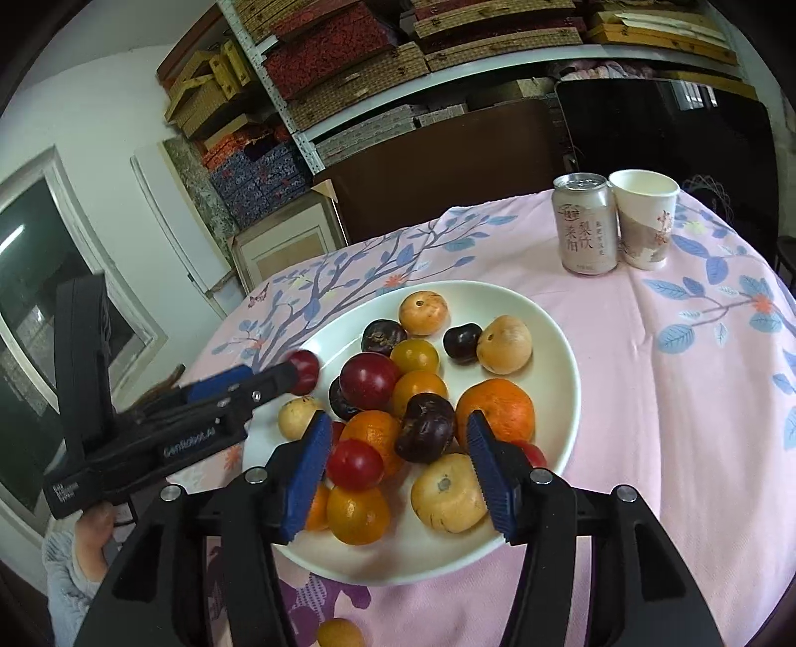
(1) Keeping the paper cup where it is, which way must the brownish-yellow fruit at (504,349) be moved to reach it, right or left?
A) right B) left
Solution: A)
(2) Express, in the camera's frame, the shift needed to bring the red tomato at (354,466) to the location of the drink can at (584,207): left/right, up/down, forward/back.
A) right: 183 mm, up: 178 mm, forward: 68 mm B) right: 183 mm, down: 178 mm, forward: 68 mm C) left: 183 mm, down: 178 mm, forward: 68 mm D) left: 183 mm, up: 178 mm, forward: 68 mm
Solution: A)
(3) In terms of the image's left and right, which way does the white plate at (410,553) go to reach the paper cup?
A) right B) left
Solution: A)
